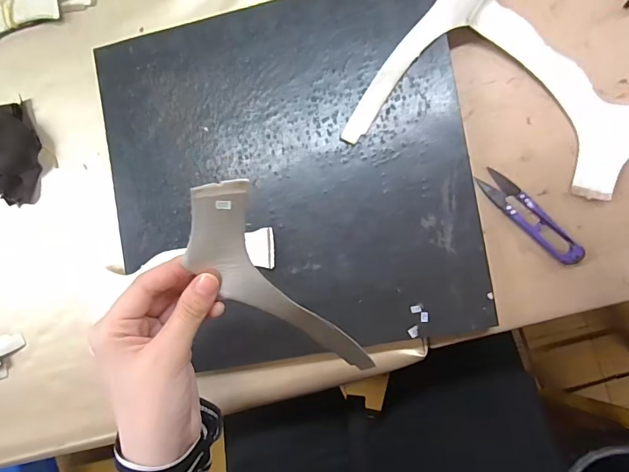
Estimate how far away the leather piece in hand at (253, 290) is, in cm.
26.6
